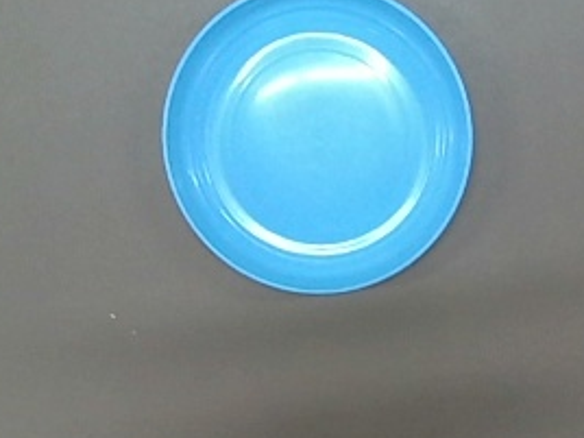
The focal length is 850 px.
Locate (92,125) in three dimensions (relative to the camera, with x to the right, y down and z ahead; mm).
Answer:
(-131, -61, 581)

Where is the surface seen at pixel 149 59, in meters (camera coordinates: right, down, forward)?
(-0.092, -0.102, 0.573)

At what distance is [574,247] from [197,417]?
0.288 metres

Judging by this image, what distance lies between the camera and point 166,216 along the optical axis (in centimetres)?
58.4

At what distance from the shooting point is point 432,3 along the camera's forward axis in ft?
1.818

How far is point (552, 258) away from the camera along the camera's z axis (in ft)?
1.851

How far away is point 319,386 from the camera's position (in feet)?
1.927

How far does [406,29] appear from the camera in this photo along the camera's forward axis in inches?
21.30

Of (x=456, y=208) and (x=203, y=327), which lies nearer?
(x=456, y=208)

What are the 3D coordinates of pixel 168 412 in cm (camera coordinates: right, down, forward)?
(-8.7, 13.8, 59.8)

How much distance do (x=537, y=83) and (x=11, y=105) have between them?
0.347 metres

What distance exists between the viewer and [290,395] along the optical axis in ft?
1.934

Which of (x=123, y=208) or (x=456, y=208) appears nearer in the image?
(x=456, y=208)

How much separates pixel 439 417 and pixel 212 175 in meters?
0.229

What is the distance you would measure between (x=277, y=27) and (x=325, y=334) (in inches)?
8.11

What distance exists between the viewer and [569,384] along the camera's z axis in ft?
1.876

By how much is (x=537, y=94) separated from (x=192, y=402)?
316 millimetres

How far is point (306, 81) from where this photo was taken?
1.834 ft

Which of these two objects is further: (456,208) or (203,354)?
(203,354)

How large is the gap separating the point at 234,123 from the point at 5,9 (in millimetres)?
166

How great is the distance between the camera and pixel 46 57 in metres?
0.579
